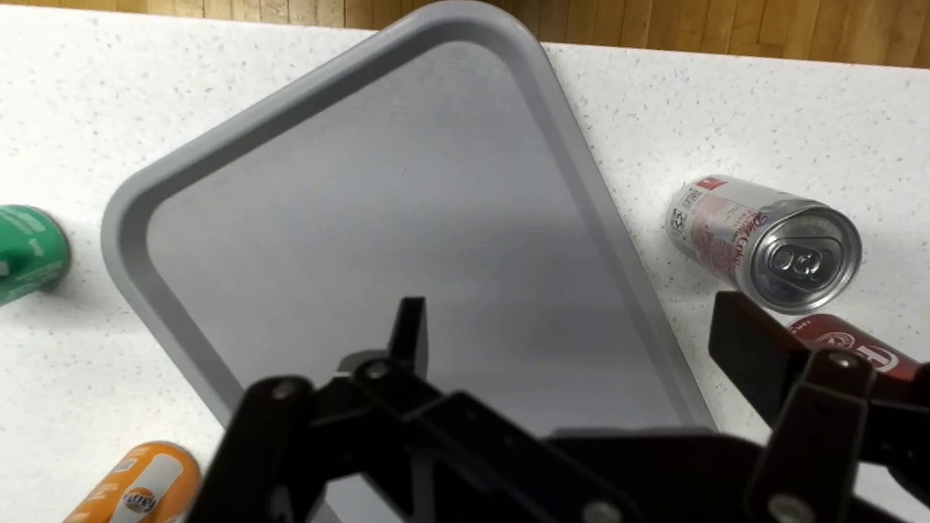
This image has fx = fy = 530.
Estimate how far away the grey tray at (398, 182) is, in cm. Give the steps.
Actual span: about 30.2 cm
Edges: (195, 387), (610, 197)
Apparent span = sqrt((610 - 195)^2 + (387 - 197)^2) = 456 px
Distance = focal length * actual span / apparent span = 530 * 30.2 / 456 = 35.1 cm
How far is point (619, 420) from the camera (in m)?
0.39
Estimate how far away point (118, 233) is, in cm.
33.1
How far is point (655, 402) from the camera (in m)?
0.39
